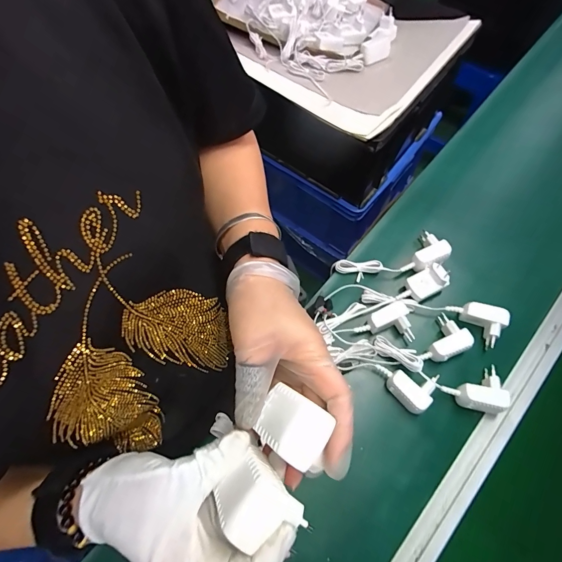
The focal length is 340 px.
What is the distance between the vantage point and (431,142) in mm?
1600

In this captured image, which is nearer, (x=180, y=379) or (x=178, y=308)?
(x=178, y=308)

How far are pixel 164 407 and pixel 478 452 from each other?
16.96 inches

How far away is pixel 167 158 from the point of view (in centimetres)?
20.8

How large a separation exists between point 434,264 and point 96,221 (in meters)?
0.487

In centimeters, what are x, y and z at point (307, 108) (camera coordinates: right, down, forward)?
(5.1, -32.7, 66.1)

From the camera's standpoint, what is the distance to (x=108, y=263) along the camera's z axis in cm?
19.5

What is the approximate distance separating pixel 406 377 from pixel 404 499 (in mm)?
156

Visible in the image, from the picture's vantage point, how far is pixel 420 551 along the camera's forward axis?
0.430 metres

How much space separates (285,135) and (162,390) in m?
0.852

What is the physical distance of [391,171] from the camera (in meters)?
0.889

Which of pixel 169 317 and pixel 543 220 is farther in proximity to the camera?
pixel 543 220

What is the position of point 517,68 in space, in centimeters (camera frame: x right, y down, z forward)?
(53.8, -48.1, 78.2)

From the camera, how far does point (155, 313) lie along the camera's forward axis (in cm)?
24.3

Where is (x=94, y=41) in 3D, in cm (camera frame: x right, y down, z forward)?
(-8.7, -11.2, 16.6)

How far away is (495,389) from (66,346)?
0.501m

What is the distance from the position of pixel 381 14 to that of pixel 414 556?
3.343 feet

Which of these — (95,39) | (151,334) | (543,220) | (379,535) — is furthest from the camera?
(543,220)

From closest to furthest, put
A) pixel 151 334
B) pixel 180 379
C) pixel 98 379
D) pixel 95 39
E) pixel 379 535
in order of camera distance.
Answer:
pixel 95 39
pixel 98 379
pixel 151 334
pixel 180 379
pixel 379 535

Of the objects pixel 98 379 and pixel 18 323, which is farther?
pixel 98 379

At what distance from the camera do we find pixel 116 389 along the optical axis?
0.839ft

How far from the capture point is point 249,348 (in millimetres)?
236

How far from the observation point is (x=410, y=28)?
2.682 feet
